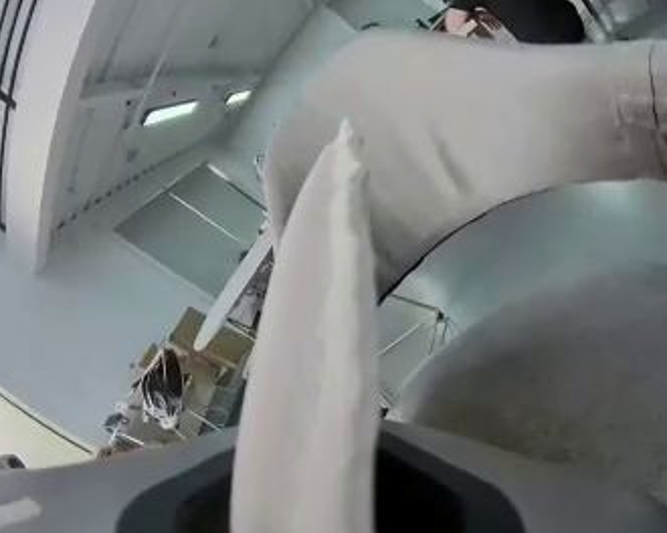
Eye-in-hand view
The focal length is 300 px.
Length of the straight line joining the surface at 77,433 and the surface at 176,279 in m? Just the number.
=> 2.29
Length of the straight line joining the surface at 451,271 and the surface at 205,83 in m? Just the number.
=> 4.34
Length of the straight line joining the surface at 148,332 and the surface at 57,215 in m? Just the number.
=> 1.74
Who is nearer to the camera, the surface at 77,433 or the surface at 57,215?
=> surface at 77,433
